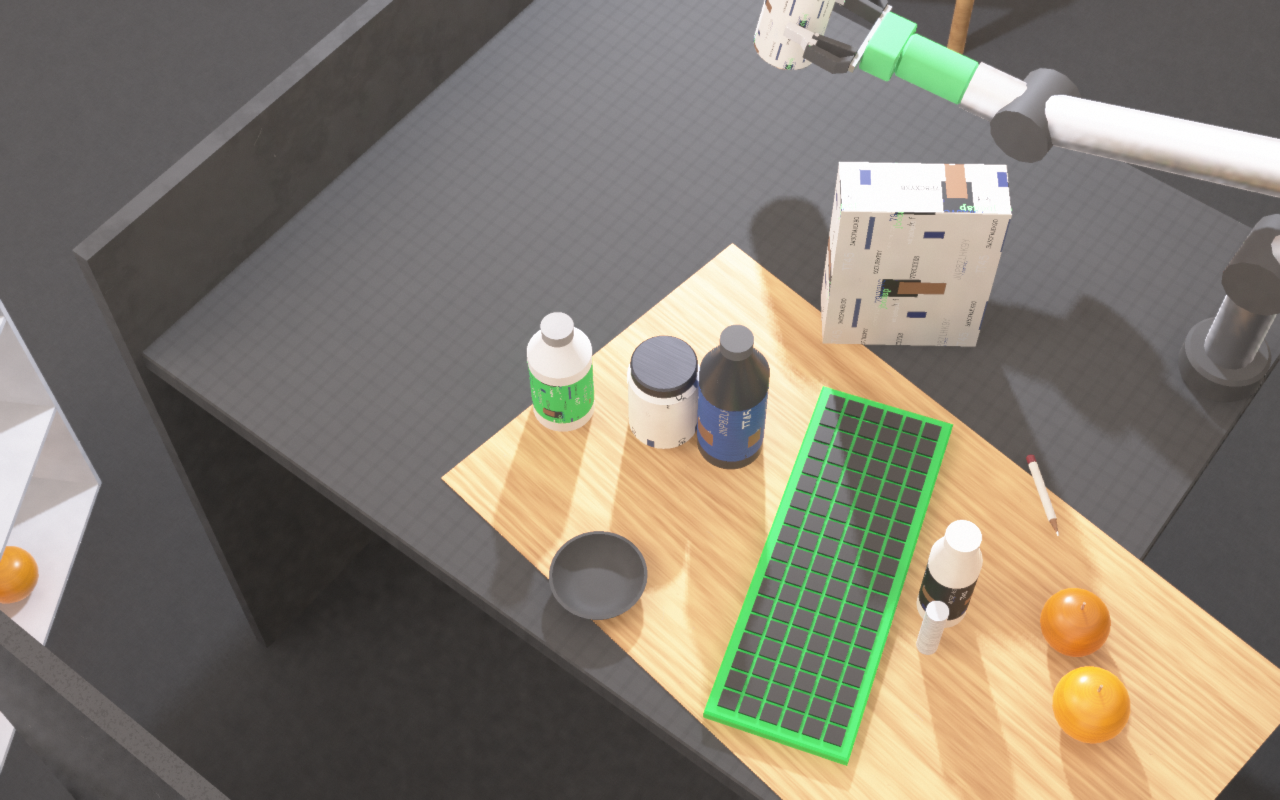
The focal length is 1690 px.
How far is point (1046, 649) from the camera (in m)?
1.504
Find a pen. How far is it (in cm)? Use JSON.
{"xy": [1042, 492], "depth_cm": 158.1}
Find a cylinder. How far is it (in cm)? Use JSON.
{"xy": [932, 627], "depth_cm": 145.5}
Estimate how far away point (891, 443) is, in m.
1.600
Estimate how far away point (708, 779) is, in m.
2.156
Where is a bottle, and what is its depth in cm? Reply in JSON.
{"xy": [561, 374], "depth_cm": 155.1}
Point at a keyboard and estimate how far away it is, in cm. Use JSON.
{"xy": [830, 576], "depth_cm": 152.9}
